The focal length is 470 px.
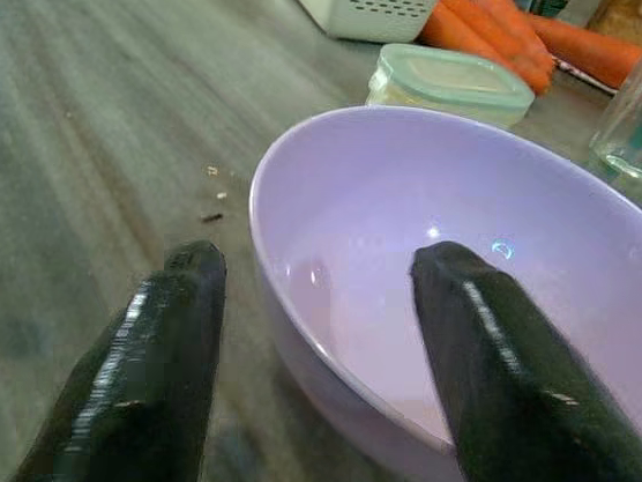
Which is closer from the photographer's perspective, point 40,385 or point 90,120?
point 40,385

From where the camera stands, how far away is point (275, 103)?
27.8cm

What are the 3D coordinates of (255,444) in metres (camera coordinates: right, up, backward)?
(-0.018, -0.057, -0.129)

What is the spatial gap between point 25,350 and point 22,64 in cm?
18.7

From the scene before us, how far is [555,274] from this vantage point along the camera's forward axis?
6.91 inches

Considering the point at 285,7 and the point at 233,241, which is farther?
the point at 285,7

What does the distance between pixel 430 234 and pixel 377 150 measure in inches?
1.55

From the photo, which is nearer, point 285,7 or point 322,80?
point 322,80

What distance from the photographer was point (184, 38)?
32.1 cm

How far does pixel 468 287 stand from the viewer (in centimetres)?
7.5

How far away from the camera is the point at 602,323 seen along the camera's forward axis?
163 mm

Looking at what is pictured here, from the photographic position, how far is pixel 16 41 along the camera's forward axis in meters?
0.27

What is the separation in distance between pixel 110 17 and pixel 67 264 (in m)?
0.24

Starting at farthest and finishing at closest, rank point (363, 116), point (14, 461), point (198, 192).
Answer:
point (198, 192)
point (363, 116)
point (14, 461)

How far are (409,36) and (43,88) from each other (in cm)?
28.2

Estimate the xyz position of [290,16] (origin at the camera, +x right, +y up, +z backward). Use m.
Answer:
(-0.026, 0.193, -0.402)

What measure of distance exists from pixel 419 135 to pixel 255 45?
0.692 ft

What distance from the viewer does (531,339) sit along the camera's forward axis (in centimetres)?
6.3

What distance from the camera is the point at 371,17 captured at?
0.38 m

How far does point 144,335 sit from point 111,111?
0.20m

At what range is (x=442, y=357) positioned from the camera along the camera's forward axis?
8.4 centimetres

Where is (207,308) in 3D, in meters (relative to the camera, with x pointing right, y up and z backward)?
(-0.019, -0.011, -0.079)

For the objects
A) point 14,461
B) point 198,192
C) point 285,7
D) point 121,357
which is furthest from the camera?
point 285,7
